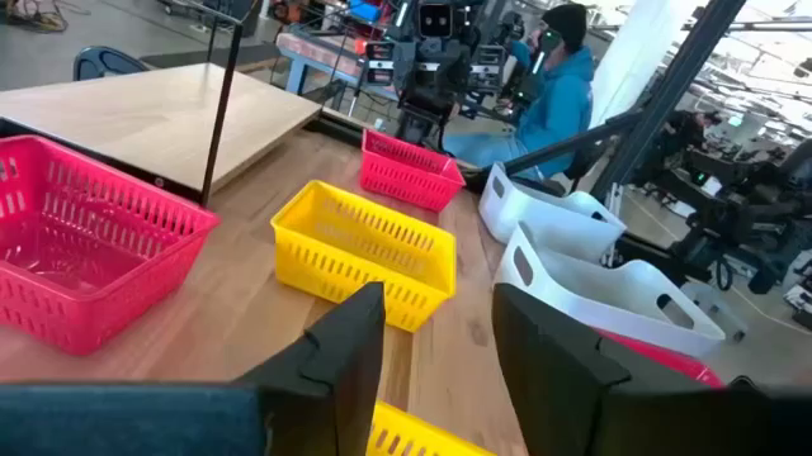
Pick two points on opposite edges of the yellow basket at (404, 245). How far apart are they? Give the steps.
Physical size ≈ 15.5 cm
Edges: (271, 220), (454, 291)
Apparent size = √((454 − 271)² + (291 − 220)²) = 196 px
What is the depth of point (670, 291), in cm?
46.4
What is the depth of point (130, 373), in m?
0.23
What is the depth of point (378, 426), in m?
0.21
